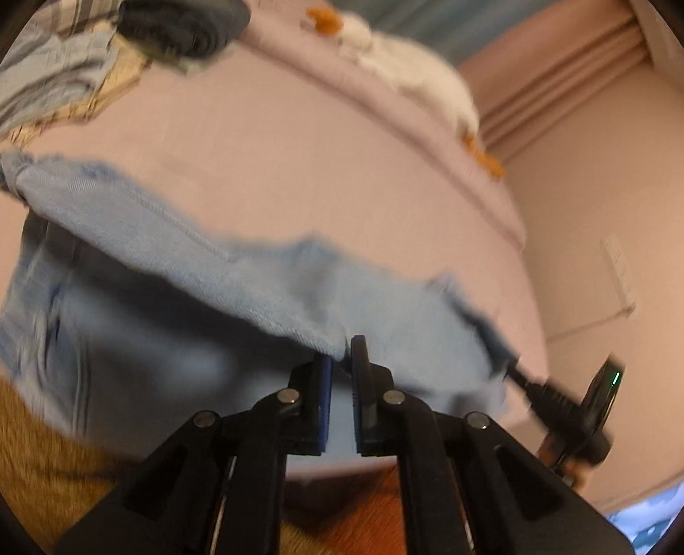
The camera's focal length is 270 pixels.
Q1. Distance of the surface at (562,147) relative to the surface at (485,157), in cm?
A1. It's about 90.4 centimetres.

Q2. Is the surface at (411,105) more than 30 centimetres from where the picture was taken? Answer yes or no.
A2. Yes

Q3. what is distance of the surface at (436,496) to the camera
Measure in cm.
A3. The camera is 3.9 centimetres from the surface at (436,496).

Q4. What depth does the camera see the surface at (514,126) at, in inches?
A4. The surface at (514,126) sits about 49.4 inches away.

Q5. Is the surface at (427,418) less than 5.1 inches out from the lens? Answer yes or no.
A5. Yes

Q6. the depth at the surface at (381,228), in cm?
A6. The depth is 38.4 centimetres.

